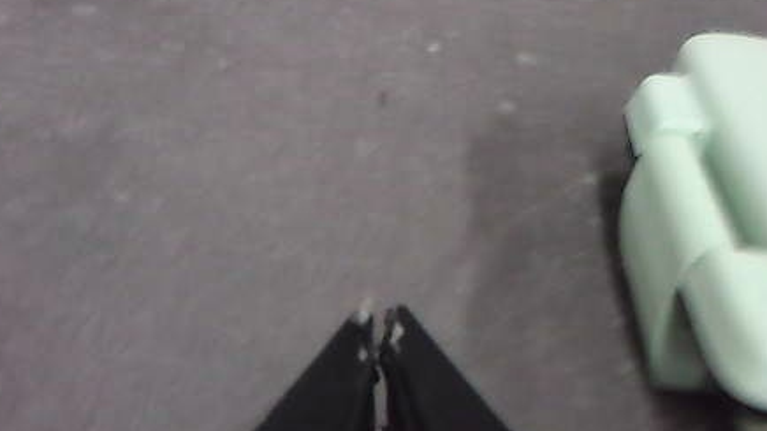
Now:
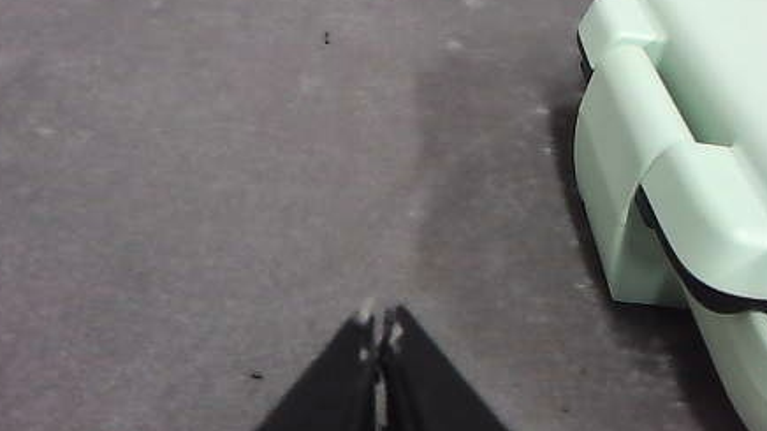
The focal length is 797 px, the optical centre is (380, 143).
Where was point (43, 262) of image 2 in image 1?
[118, 332]
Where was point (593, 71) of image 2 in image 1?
[638, 157]
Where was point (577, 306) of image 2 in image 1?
[620, 390]
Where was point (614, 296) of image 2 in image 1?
[657, 381]
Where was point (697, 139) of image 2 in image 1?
[741, 239]
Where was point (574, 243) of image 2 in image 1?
[618, 323]
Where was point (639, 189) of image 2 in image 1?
[681, 287]
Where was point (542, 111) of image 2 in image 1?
[592, 180]
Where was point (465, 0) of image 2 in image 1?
[519, 58]
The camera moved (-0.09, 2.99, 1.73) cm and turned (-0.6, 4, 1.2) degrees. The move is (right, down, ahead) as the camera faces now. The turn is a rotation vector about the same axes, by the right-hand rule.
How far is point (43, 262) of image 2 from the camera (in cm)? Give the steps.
In image 1: (118, 332)
Lens distortion: small
Without the rotation = (118, 332) rotated by (0.6, -4, -1.2) degrees = (60, 334)
Disparity in y = 334 - 262 = 72 px
Pixels from centre = 334 - 143 = 191 px
Depth = (focal length * move down - pixels from centre * move ahead) / disparity = (797 * 2.99 - 191 * 1.73) / 72 = (2383.03 - 330.43) / 72 = 2052.6 / 72 = 28.5 cm
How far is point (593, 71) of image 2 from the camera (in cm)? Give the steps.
In image 1: (638, 157)
Lens distortion: small
Without the rotation = (638, 157) rotated by (0.6, -4, -1.2) degrees = (578, 144)
Disparity in y = 144 - 71 = 73 px
Pixels from centre = 144 - 143 = 1 px
Depth = (focal length * move down - pixels from centre * move ahead) / disparity = (797 * 2.99 - 1 * 1.73) / 73 = (2383.03 - 1.73) / 73 = 2381.3 / 73 = 32.6 cm
